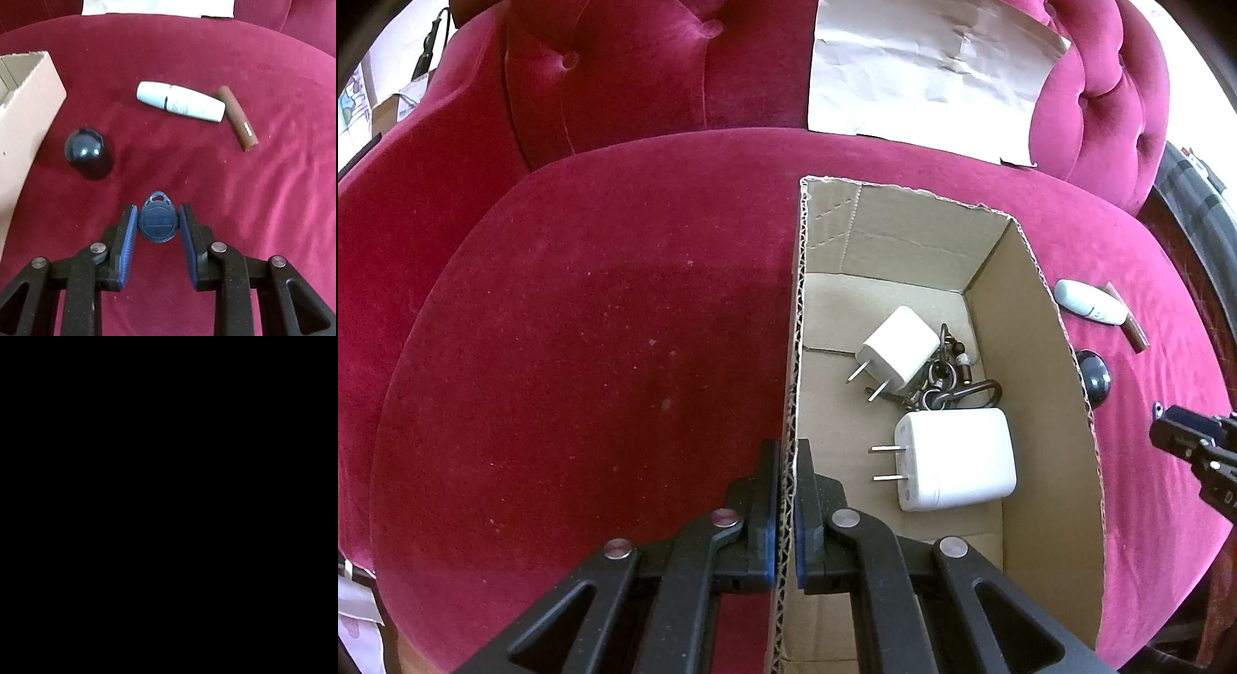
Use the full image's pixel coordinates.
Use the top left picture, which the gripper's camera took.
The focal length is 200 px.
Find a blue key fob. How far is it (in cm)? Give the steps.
Pixel: (158, 222)
Opposite edges: (146, 199), (169, 240)
Size in the image = √((169 - 146)² + (240 - 199)²) = 47 px
True size ≈ 3.0 cm
Distance from the camera = focal length · true size / size in the image = 200 · 3.0 / 47 = 12.8 cm
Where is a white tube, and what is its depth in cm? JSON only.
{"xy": [181, 101], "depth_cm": 18.6}
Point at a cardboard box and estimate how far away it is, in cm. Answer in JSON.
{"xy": [10, 141], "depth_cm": 14.1}
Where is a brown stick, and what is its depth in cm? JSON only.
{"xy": [238, 118], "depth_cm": 18.5}
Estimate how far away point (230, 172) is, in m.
0.18
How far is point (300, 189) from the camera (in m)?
0.17
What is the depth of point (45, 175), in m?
0.18
